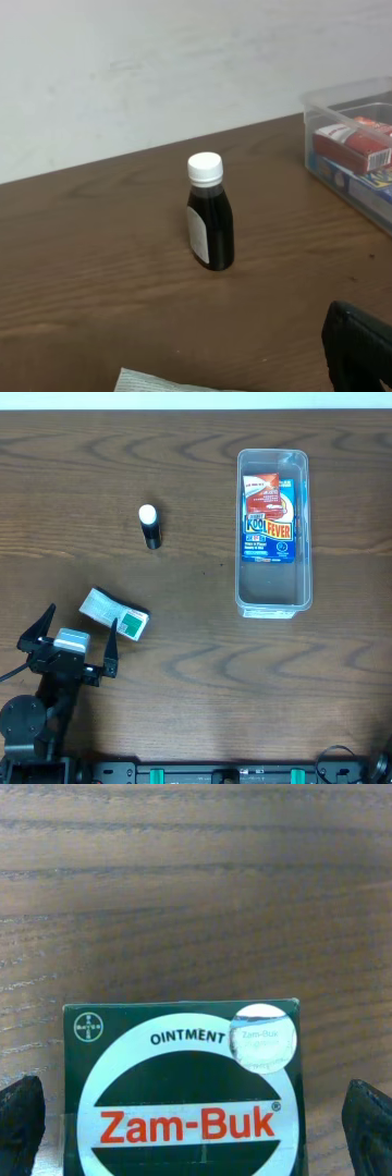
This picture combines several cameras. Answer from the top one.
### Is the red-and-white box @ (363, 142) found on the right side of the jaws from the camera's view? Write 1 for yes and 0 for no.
1

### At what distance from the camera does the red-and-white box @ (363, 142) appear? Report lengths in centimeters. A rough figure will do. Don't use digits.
thirty-four centimetres

